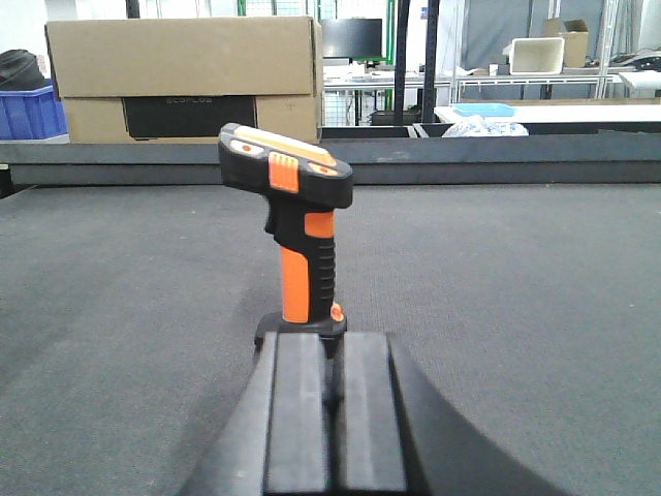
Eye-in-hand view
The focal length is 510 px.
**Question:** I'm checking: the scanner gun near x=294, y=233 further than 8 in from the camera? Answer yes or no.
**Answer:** yes

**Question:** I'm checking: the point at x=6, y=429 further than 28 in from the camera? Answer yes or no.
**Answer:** no

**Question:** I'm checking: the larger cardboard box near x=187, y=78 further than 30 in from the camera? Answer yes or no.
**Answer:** yes

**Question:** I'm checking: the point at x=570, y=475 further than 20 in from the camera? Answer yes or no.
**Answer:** no

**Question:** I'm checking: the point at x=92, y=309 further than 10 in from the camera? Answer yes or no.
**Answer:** yes

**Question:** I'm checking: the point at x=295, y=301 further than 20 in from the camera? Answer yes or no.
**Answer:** no

